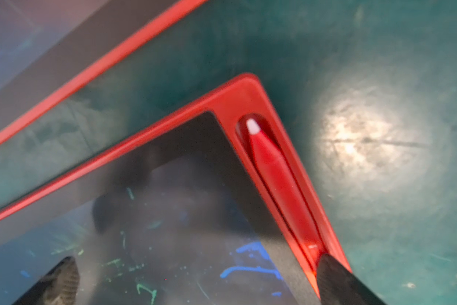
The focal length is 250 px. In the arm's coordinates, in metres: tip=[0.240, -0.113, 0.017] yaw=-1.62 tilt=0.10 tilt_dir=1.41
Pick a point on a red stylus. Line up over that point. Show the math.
Red stylus: pixel (276, 170)
Going straight down, the gripper lands at: (198, 251)
Error right in the image ≈ 0.025 m
Error up in the image ≈ 0.038 m
Image right, in the arm's axes = (cos(yaw), sin(yaw)) = (cos(-1.62), sin(-1.62)) = (-0.049, -0.999)
Image up, in the arm's axes = (-sin(yaw), cos(yaw)) = (0.999, -0.049)
Move = error right × image right + error up × image up = 0.025 × (-0.049, -0.999) + 0.038 × (0.999, -0.049) = (0.037, -0.027) m
Goal = tip + move = (0.240, -0.113) + (0.037, -0.027) = (0.277, -0.140) m
Length of the move = √(0.037² + (-0.027)²) = 0.046 m
Lined up before the move (within 0.02 m)? 0.046 ≥ 0.02, so no
